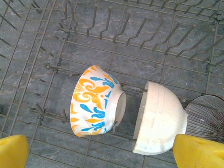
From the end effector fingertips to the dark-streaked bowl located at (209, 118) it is twenty-seven centimetres.
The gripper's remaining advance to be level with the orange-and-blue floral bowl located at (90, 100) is twelve centimetres.
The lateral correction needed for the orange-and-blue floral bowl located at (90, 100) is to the left.
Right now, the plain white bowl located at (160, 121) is thirteen centimetres from the gripper tips.
